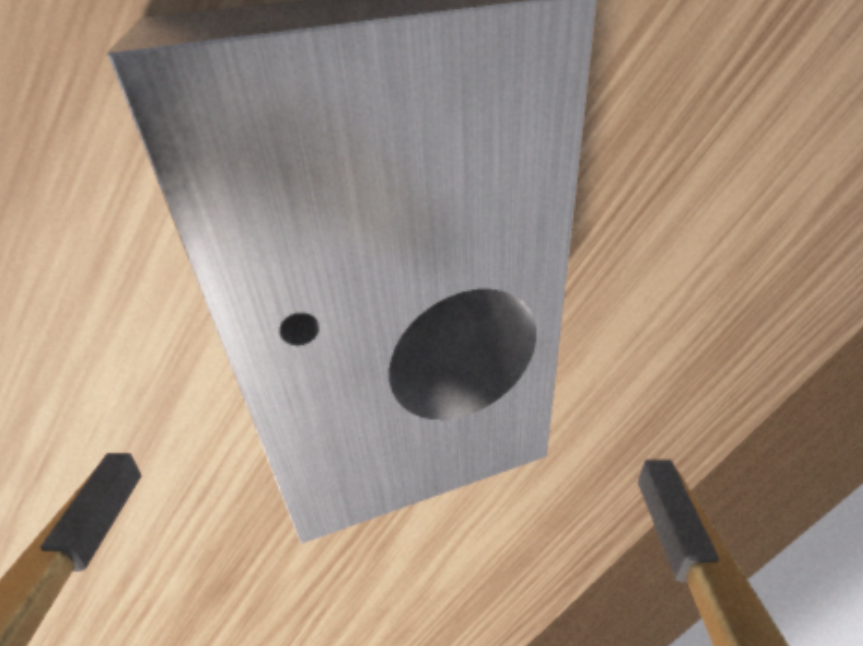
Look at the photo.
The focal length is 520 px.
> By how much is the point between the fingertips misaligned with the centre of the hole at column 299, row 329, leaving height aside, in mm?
approx. 17 millimetres
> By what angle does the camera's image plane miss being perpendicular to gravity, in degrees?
approx. 39 degrees
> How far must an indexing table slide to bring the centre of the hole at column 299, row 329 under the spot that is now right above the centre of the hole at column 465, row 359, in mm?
approx. 46 millimetres
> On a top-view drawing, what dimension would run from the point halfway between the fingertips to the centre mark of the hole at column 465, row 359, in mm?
approx. 32 millimetres
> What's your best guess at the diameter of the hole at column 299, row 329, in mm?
approx. 9 millimetres
